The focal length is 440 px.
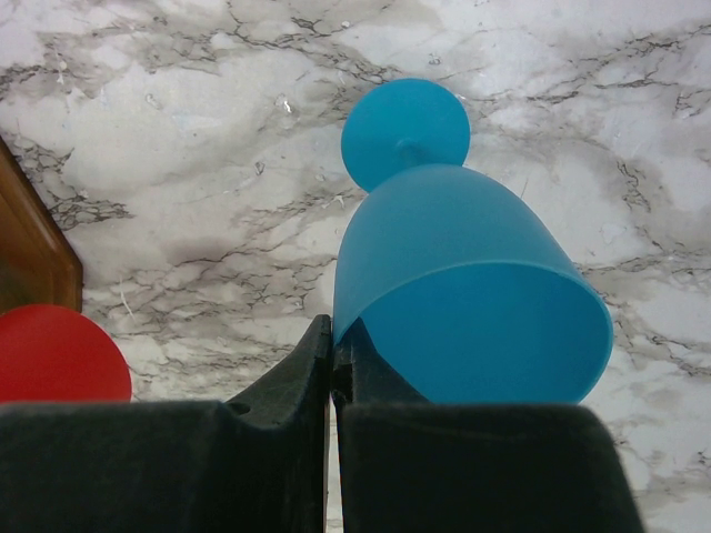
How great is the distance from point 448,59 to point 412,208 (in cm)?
16.9

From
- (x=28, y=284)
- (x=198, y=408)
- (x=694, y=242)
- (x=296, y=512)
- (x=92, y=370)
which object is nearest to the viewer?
(x=198, y=408)

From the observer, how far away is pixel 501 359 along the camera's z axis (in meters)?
0.164

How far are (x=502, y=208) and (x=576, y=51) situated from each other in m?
0.187

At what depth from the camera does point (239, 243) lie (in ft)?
1.042

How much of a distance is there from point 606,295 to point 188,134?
31.4cm

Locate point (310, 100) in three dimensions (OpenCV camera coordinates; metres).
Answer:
(-0.030, -0.107, 0.277)

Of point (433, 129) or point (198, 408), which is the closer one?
point (198, 408)

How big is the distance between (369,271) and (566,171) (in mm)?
217

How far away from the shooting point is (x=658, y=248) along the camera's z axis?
0.299 m

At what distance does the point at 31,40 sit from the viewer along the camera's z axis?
27.3cm

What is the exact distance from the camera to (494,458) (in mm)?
32

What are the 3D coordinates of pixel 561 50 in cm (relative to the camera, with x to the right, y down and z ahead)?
(12.1, -12.9, 25.7)

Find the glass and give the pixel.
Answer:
[467,289]

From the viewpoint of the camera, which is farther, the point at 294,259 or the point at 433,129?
the point at 294,259

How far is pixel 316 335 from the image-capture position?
4.70 inches

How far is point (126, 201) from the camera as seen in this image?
0.310 m

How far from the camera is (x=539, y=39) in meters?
0.255
